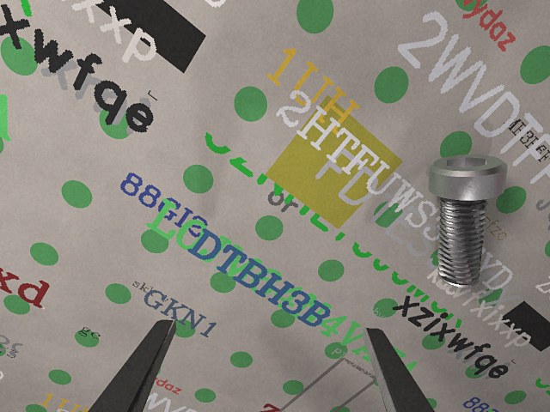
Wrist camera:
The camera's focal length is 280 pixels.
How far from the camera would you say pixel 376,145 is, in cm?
14.5cm

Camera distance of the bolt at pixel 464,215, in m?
0.135m

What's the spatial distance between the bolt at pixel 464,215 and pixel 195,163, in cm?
13.7cm

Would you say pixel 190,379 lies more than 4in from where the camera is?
yes

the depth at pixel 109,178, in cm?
15.1cm

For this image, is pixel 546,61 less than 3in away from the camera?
no

